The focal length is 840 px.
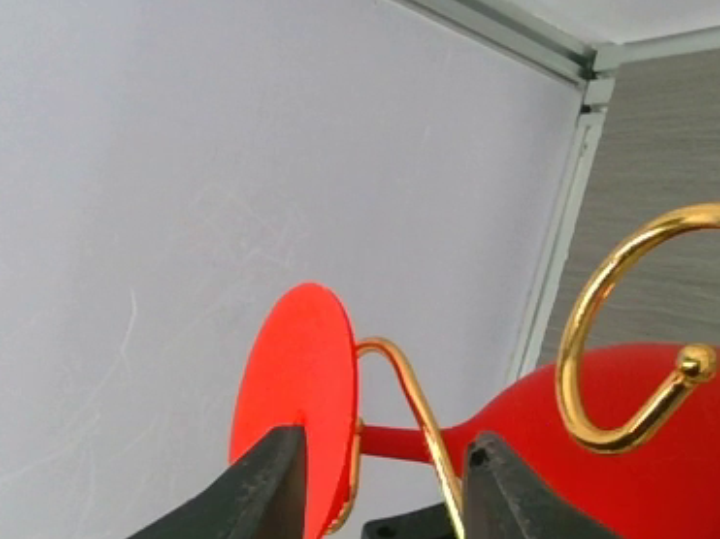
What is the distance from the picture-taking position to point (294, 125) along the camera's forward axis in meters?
0.651

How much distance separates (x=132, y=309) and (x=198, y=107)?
152 mm

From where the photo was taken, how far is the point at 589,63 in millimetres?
731

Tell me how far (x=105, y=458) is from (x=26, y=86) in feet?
0.863

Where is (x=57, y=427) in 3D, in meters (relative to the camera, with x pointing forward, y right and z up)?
(0.595, -0.214, -0.113)

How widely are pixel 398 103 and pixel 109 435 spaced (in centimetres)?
34.0

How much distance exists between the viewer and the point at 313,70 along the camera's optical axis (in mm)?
653

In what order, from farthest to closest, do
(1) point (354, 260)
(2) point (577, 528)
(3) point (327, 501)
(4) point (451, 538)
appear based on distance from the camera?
(1) point (354, 260), (4) point (451, 538), (3) point (327, 501), (2) point (577, 528)

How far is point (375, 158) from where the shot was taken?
683mm

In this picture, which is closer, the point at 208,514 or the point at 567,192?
the point at 208,514

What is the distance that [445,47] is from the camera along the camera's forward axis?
2.297 ft

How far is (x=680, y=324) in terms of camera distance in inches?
21.53

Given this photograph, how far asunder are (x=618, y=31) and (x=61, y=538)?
57.4cm

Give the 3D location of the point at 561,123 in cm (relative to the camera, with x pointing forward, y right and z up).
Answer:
(74.3, 17.8, 12.7)

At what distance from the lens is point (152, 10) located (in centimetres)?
59.8

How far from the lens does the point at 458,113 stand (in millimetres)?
713

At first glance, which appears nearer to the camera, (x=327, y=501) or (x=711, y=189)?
(x=327, y=501)

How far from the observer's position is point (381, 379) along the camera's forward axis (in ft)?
2.315

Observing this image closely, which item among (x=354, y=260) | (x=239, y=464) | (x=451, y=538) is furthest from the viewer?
(x=354, y=260)

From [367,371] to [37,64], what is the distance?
1.097 ft

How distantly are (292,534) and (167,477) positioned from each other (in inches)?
21.35

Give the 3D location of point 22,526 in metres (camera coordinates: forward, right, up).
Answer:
(0.591, -0.240, -0.183)

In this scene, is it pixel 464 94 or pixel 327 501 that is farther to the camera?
pixel 464 94
